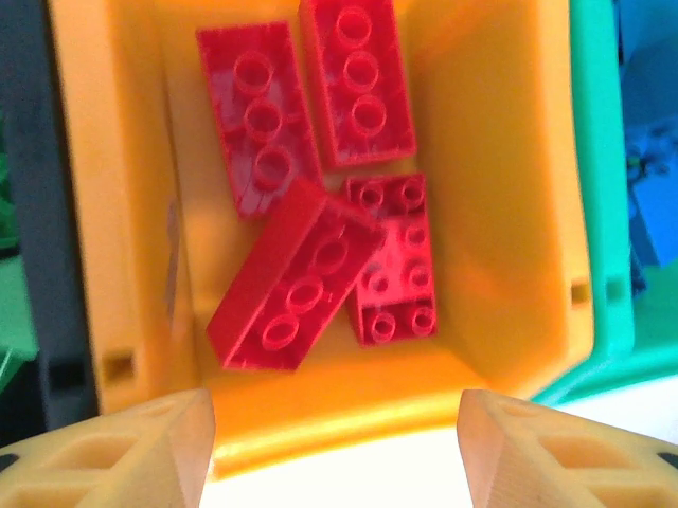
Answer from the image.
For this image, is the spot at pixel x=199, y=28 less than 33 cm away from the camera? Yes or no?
Yes.
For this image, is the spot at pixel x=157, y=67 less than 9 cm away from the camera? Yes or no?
No.
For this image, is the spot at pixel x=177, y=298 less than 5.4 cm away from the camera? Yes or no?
No.
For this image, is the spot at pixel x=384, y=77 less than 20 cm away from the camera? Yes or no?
Yes.
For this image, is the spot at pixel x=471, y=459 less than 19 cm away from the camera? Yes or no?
Yes.
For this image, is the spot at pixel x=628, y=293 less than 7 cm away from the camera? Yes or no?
No.
